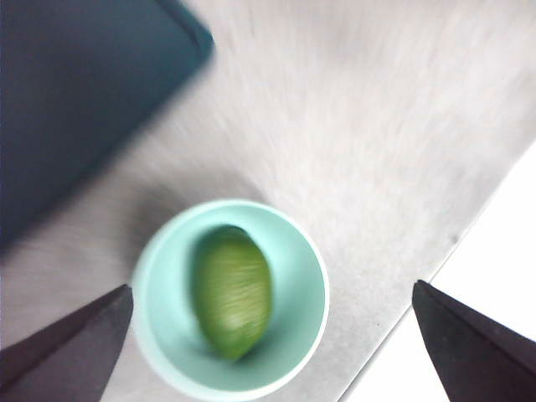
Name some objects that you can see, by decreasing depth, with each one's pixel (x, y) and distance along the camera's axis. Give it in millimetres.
- light green bowl: [317, 308]; 248 mm
- green avocado: [232, 280]; 245 mm

